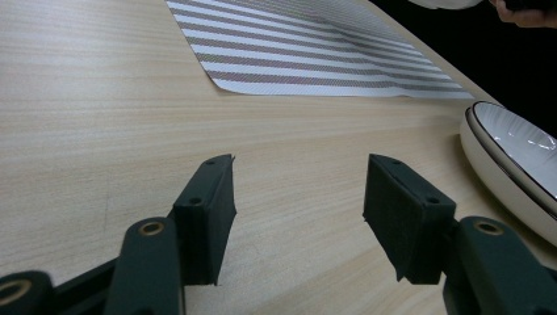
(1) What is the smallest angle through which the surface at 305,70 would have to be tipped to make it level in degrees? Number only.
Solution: 1
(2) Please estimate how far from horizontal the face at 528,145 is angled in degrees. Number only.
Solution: 33
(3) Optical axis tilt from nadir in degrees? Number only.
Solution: 49
